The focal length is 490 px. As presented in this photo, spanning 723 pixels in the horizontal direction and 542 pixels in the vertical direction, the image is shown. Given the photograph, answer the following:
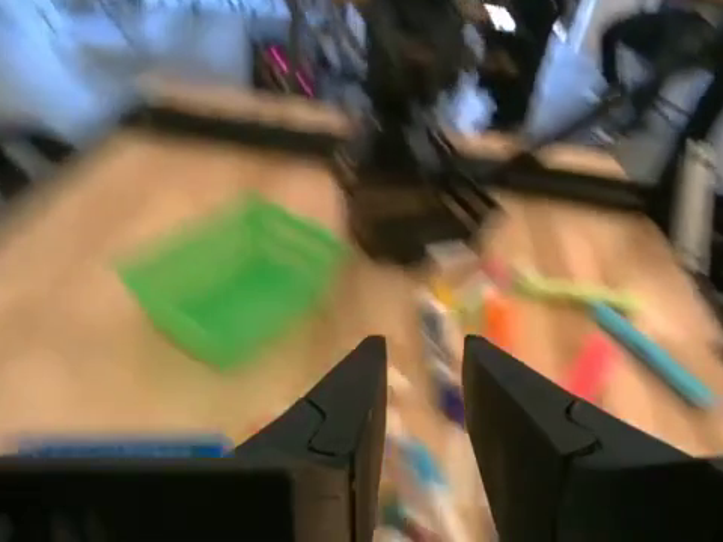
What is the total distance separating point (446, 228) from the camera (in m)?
0.51

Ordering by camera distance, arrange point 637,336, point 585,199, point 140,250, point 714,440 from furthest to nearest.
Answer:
1. point 585,199
2. point 140,250
3. point 637,336
4. point 714,440

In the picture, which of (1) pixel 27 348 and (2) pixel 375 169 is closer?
(1) pixel 27 348

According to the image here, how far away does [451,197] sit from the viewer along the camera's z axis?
549 millimetres

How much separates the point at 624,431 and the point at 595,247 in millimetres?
557

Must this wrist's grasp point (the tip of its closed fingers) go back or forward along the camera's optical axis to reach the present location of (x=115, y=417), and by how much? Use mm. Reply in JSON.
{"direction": "forward", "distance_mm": 228}

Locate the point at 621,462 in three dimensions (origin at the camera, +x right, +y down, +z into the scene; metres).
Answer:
(0.030, 0.022, 0.055)

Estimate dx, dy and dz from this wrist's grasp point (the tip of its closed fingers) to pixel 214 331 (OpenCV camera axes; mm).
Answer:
(-133, 29, 291)

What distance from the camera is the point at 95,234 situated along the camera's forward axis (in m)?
0.49

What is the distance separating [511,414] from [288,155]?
2.031ft

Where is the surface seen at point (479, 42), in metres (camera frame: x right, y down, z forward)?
(0.103, -0.198, 0.419)

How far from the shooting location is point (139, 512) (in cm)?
3.7

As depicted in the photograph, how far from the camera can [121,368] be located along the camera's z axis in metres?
0.37

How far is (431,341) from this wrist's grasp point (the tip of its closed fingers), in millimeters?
317

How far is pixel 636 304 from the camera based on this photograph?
1.523 ft

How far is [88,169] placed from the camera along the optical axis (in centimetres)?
57.8

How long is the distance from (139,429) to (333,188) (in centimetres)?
35.9

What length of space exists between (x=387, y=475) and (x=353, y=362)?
26.2 centimetres

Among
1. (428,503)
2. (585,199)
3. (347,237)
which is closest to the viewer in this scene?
(428,503)

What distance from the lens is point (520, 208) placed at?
61.4 centimetres

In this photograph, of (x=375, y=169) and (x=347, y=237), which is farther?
(x=375, y=169)

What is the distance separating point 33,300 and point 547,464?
0.46 metres

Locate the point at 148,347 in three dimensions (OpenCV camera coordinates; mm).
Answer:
(-166, 59, 387)

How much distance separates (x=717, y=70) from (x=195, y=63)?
3.30 meters

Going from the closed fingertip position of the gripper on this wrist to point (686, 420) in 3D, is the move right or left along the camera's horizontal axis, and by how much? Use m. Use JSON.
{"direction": "right", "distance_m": 0.248}

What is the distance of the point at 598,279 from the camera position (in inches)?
20.28

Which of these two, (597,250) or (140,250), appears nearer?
(140,250)
